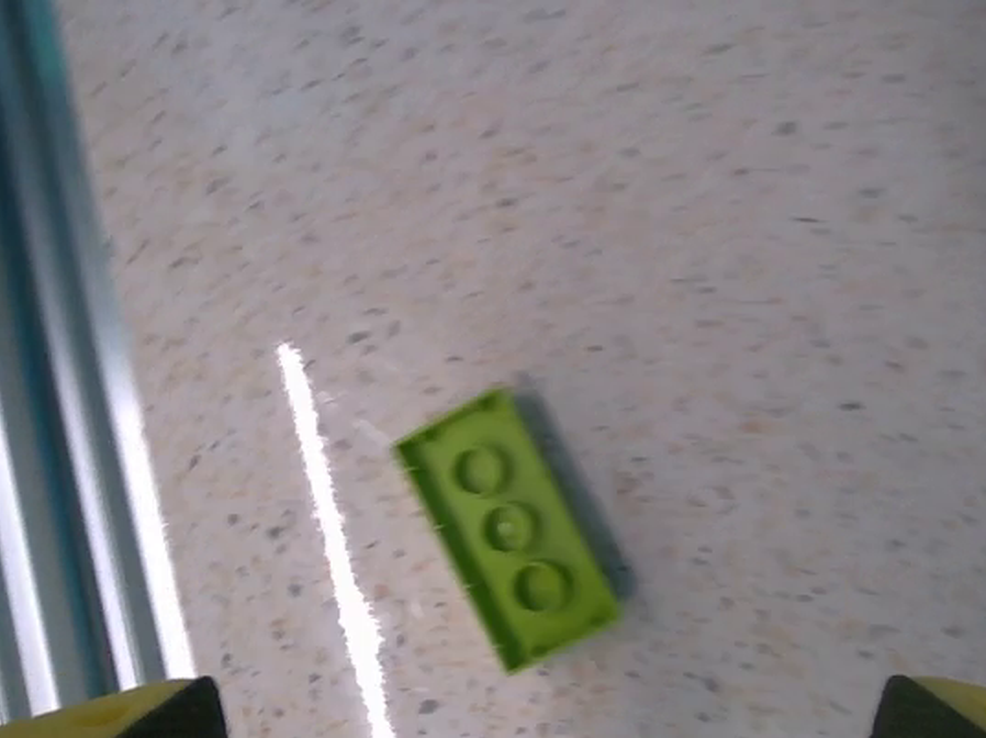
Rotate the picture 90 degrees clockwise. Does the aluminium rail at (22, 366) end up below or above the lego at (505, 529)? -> Above
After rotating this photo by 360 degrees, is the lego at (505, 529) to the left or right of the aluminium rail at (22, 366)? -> Right
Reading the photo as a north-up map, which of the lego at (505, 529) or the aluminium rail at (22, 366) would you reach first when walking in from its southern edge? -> The lego
